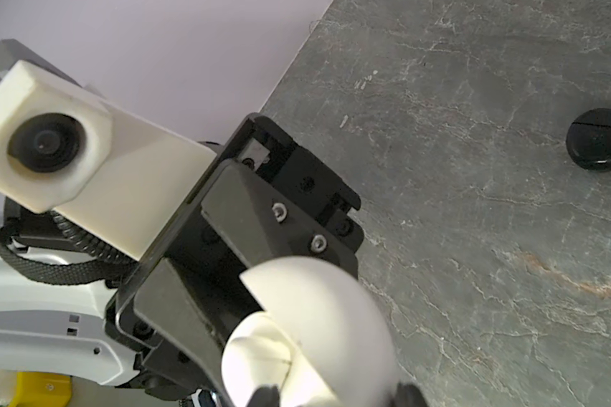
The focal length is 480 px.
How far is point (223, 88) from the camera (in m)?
0.73
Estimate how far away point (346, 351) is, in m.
0.10
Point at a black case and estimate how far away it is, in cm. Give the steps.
Location: (600, 140)
Endpoints: (600, 107), (600, 170)
Apparent size = 170 - 107 = 63 px
Actual size ≈ 4.8 cm
Distance = focal length * actual size / apparent size = 480 * 4.8 / 63 = 36.6 cm
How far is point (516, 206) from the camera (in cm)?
42.3
